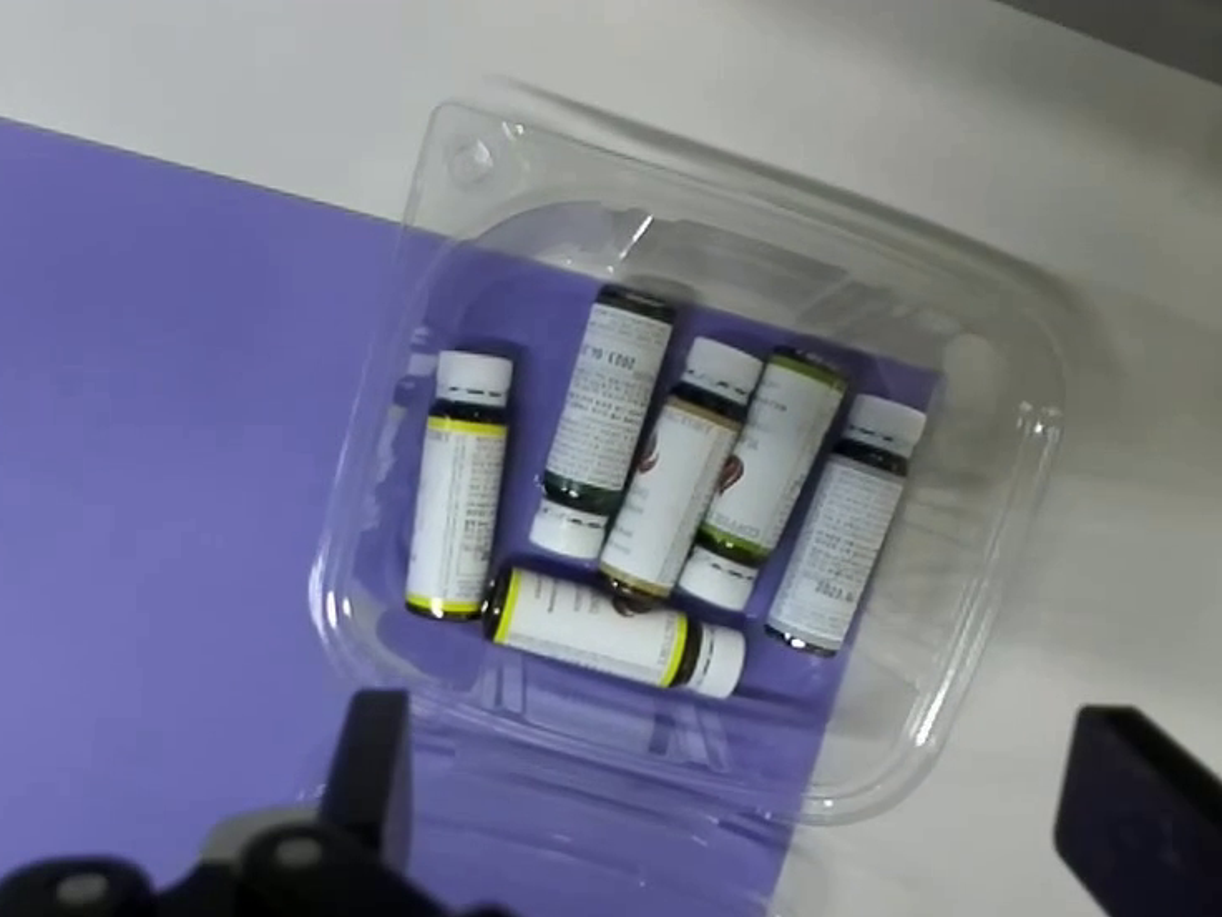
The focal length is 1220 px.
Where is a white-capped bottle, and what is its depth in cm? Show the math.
Position in the image: (814, 608)
Edge pixels: (798, 649), (892, 402)
Size in the image = √((892 − 798)² + (649 − 402)²) = 264 px
Physical size ≈ 7.9 cm
Depth = focal length × physical size ÷ size in the image = 1220 × 7.9 ÷ 264 = 36.5 cm
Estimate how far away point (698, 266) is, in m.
0.37
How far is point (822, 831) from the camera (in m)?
0.41
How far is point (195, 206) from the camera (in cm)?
36.0
